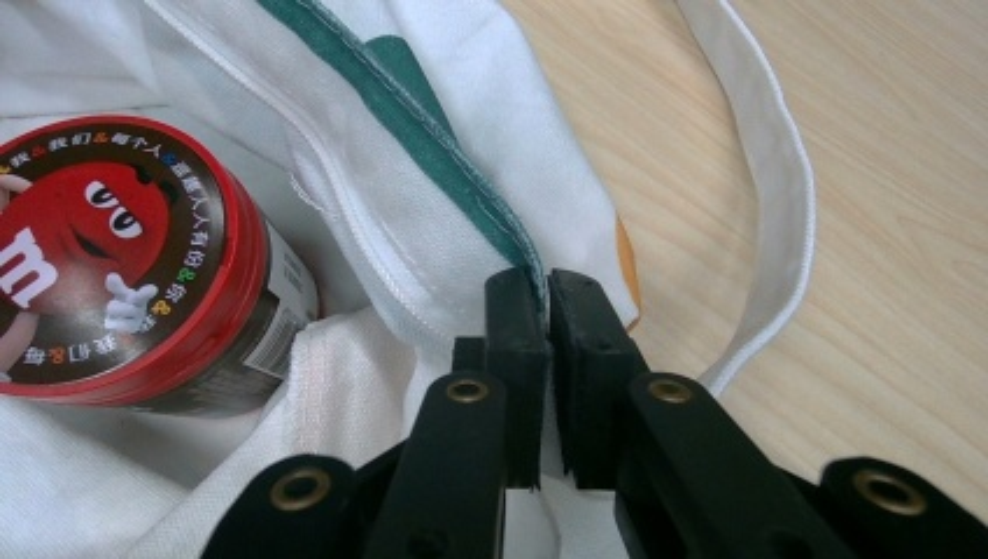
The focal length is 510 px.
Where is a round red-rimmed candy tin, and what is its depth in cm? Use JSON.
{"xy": [159, 301], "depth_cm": 10.3}
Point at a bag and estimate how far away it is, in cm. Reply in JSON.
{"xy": [371, 110], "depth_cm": 9.6}
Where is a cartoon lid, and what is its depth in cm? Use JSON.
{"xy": [110, 199], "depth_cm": 10.8}
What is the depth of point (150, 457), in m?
0.161
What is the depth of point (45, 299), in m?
0.100
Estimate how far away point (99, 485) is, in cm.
13.8
